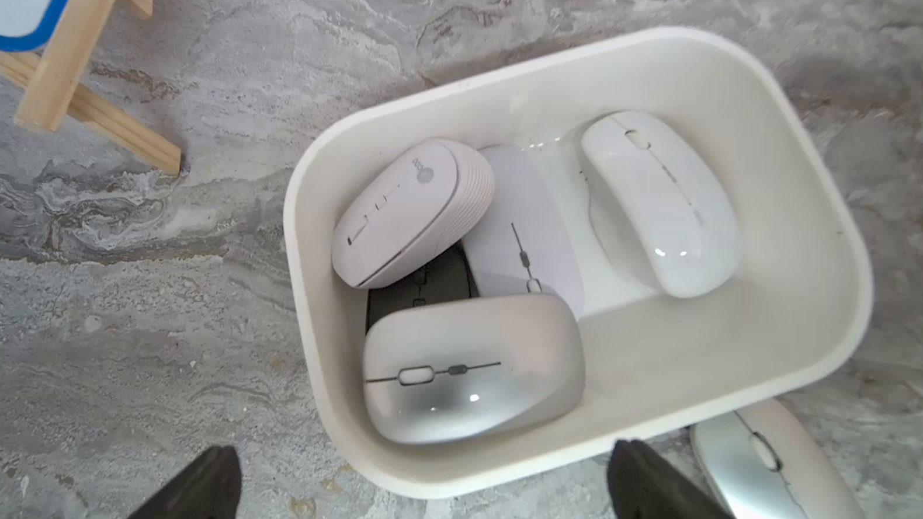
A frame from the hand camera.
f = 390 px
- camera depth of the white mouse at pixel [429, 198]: 8in
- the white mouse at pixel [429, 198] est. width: 2in
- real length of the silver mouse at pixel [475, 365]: 4in
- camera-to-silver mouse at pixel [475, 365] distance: 7in
